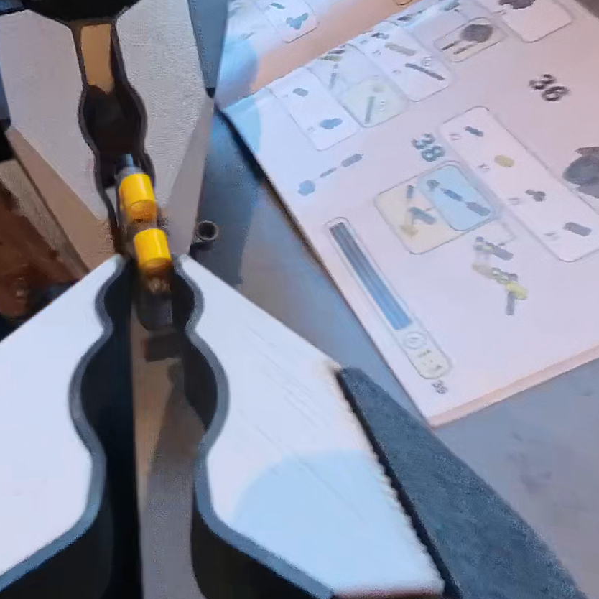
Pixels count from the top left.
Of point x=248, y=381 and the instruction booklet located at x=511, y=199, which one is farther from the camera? the instruction booklet located at x=511, y=199
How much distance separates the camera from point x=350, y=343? 19.8 cm
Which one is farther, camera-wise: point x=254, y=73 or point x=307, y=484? point x=254, y=73
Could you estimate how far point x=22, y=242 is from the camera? 94.0 cm
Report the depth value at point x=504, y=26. 25.1 cm
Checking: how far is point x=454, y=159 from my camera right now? 22.7 cm
